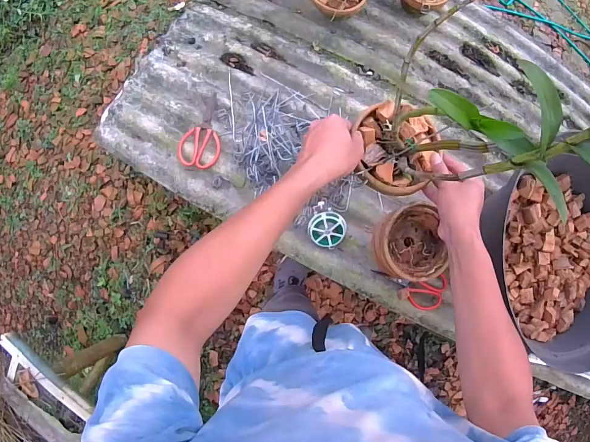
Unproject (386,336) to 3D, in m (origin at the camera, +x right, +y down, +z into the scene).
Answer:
(0.349, 0.456, 1.394)

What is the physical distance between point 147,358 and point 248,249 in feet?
0.54

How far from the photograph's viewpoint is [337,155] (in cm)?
46.3

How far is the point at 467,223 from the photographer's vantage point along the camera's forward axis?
0.45m

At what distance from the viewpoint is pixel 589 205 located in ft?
2.32

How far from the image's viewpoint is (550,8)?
1472 mm

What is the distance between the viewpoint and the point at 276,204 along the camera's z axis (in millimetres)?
422

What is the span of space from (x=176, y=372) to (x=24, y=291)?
1521 mm

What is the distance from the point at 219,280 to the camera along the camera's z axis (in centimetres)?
37.8

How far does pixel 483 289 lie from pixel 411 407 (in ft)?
0.56

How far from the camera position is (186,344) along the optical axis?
34.3cm

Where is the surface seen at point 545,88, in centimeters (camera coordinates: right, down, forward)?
(21.6, -11.4, 25.9)

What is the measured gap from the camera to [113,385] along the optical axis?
268 millimetres

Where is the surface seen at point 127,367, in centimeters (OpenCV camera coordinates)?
(-14.5, 12.6, 28.4)

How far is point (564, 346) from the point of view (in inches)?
24.20

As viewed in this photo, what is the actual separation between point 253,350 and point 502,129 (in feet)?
1.55
